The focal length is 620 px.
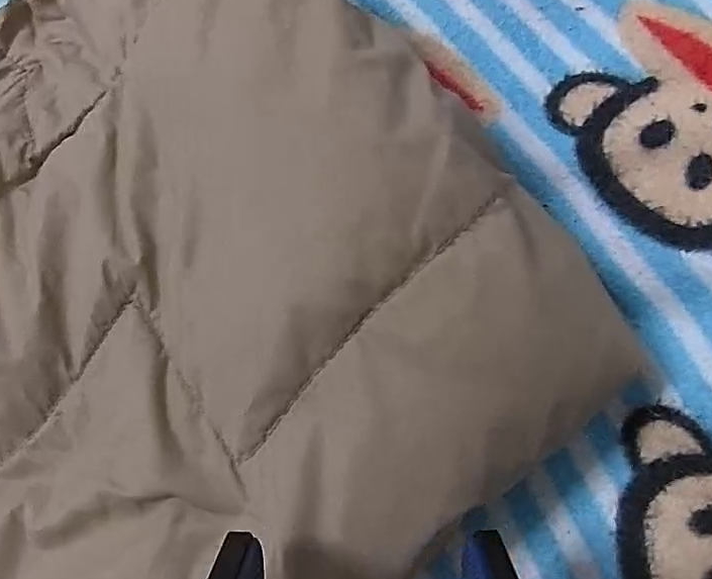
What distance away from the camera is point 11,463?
155mm

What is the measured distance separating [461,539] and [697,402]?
7.1cm

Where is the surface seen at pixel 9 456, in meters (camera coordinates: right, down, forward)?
(-0.102, 0.045, 0.155)

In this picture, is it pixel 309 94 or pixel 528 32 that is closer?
pixel 309 94

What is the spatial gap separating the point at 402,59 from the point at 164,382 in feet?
0.301

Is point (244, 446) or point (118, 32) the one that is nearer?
point (244, 446)

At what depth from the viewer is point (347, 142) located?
0.408ft

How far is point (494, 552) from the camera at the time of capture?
0.098 m

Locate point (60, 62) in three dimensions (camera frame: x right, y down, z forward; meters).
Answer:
(-0.094, -0.077, 0.175)

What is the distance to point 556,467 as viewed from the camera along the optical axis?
0.486ft

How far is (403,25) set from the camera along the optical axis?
0.595ft

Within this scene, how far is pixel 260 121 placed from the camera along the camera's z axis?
0.132 metres

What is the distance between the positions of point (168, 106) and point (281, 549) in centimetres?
10.8

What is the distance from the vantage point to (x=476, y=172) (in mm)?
122

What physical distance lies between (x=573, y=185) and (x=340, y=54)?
0.234 feet

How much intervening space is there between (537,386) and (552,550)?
0.054 m

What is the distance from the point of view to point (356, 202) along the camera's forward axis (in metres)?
0.123

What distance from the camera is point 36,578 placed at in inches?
5.67

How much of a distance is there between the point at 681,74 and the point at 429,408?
0.376 ft

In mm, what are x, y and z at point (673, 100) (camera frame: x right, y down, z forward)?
(83, -54, 145)
